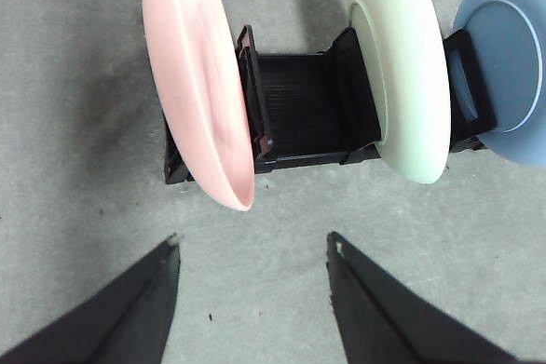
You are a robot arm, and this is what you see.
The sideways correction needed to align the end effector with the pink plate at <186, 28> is 3.5 cm to the left.
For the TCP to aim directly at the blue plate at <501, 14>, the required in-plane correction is 21.5 cm to the right and 4.9 cm up.
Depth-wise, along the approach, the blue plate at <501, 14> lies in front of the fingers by 28.5 cm.
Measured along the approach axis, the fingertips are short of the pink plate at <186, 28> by 11.2 cm.
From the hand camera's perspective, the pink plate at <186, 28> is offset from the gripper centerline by 5.2 cm up.
